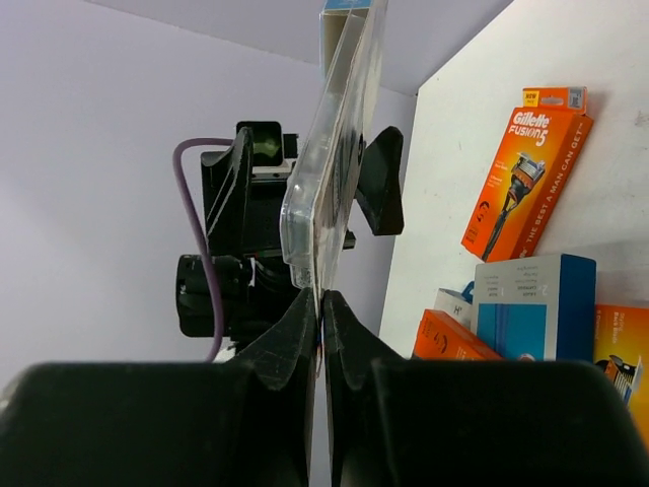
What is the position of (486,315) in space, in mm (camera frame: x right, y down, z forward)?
(157, 70, 380)

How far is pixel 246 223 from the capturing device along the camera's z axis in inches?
10.82

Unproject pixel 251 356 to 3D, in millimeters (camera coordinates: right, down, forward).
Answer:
(-15, 24, 84)

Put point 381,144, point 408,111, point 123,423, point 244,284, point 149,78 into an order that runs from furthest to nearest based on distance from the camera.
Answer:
point 408,111 > point 149,78 > point 244,284 > point 381,144 > point 123,423

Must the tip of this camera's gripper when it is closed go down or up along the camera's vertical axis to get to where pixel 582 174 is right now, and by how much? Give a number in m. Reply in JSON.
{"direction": "up", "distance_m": 0.084}

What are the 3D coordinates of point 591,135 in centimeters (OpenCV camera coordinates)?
(25.7, -10.2, 37.7)

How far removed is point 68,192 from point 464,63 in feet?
2.347

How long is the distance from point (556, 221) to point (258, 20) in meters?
0.602

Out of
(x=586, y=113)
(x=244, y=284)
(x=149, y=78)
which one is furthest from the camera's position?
(x=149, y=78)

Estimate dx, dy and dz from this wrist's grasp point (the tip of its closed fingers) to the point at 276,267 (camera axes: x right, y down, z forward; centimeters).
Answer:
(-3.3, 0.1, 16.5)

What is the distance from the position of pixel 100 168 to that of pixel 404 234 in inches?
22.22

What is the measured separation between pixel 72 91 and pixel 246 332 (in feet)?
2.058

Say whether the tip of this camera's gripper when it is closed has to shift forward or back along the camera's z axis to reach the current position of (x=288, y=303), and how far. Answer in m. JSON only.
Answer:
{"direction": "forward", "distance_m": 0.192}

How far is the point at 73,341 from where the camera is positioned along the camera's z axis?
68.3 cm

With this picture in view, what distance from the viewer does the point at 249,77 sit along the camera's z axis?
0.790 meters

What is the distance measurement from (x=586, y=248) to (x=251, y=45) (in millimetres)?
695

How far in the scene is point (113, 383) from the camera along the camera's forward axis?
3.3 centimetres

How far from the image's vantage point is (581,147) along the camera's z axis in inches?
15.19

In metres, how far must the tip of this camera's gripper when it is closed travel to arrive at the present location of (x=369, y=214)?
0.138

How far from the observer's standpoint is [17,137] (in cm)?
68.0

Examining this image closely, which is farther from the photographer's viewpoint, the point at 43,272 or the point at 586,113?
the point at 43,272

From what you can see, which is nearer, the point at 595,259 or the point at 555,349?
the point at 555,349

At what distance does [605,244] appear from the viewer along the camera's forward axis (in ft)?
1.112

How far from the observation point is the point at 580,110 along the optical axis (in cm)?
37.5

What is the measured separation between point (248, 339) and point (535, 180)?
32.4cm

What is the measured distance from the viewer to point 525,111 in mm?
442

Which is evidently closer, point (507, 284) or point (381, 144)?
point (381, 144)
